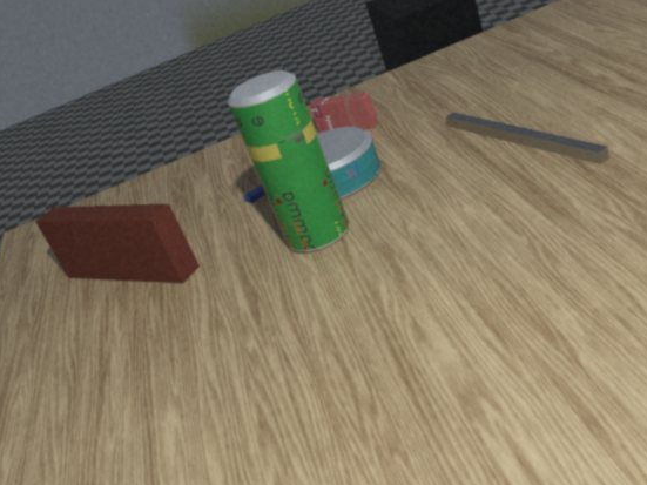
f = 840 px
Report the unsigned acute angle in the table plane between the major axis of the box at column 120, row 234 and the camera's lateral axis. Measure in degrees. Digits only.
31
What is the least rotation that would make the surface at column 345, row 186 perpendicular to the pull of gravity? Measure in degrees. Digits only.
90
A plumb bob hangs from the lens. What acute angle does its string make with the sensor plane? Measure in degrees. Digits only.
27
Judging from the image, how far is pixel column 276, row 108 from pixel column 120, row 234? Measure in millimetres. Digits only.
186
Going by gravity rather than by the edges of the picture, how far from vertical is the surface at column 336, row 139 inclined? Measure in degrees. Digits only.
90
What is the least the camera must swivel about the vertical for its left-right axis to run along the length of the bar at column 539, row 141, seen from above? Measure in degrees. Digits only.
58
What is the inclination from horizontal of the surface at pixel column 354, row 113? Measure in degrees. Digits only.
90
